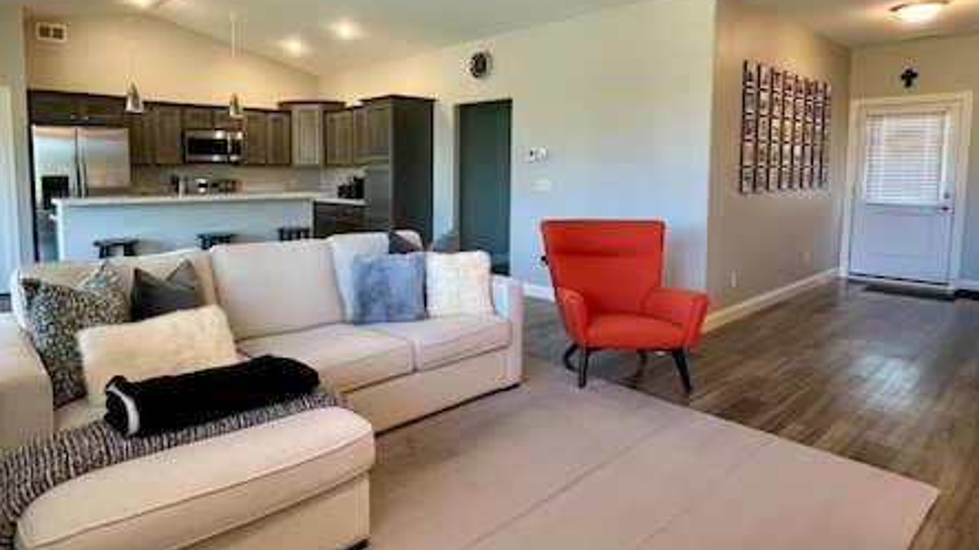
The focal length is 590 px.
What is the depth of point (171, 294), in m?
2.391
